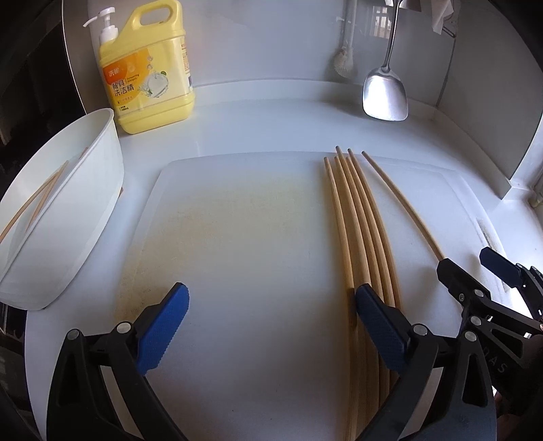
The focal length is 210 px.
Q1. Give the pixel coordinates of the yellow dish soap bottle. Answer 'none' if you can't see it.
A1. x=149, y=68

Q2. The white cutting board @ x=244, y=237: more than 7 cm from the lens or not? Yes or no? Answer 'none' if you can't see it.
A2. Yes.

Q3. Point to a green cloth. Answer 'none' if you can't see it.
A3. none

